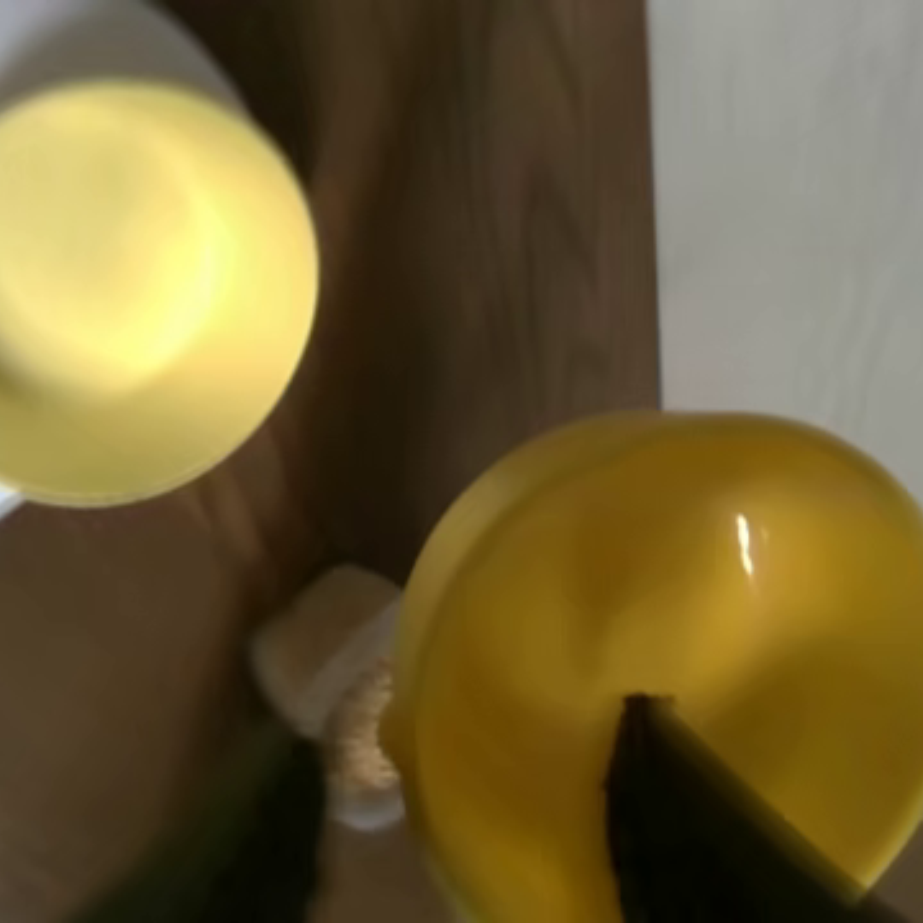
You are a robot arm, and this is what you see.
Q: The pale yellow bowl @ (106,267): left or right of the hand? Reply in plain English.
A: From what I can see, left.
Q: if the hand moves 3.5 in straight ahead, does it still fall short of the pale yellow bowl @ (106,267)
Yes or no?
A: yes
Q: Per the end effector's camera, does it need to go up or down to point at the pale yellow bowl @ (106,267)? Reply in plain English.
A: The gripper should go up.
